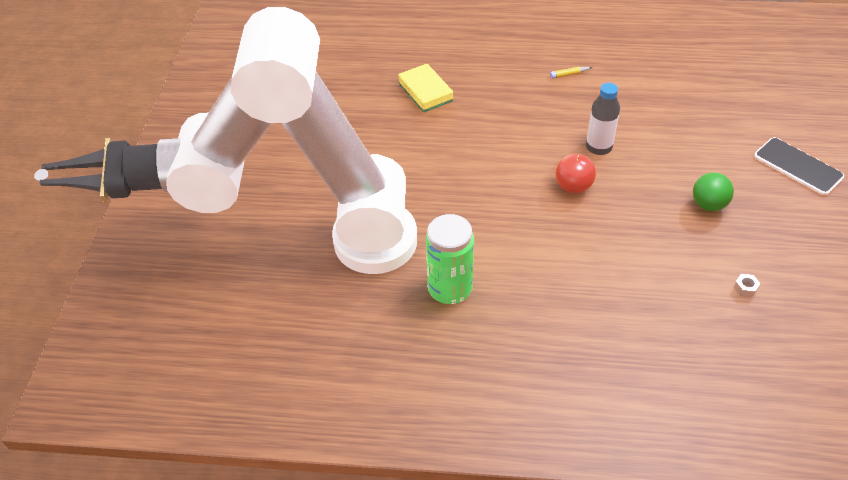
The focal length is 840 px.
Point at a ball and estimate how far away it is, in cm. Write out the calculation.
Location: (713, 191)
Edges: (693, 191), (733, 191)
Size in the image = 733 - 693 = 40 px
Actual size ~ 6.4 cm
Distance = focal length * actual size / size in the image = 840 * 6.4 / 40 = 134.4 cm
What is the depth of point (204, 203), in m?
1.310
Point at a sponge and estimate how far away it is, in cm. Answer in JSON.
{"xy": [425, 88], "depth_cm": 165.6}
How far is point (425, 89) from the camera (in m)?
1.654
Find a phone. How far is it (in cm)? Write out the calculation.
Location: (799, 166)
Edges: (762, 146), (835, 185)
Size in the image = sqrt((835 - 762)**2 + (185 - 146)**2) = 83 px
Actual size ~ 14.2 cm
Distance = focal length * actual size / size in the image = 840 * 14.2 / 83 = 143.7 cm
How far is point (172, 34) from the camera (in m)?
3.090
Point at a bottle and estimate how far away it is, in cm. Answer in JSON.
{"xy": [603, 120], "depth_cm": 149.5}
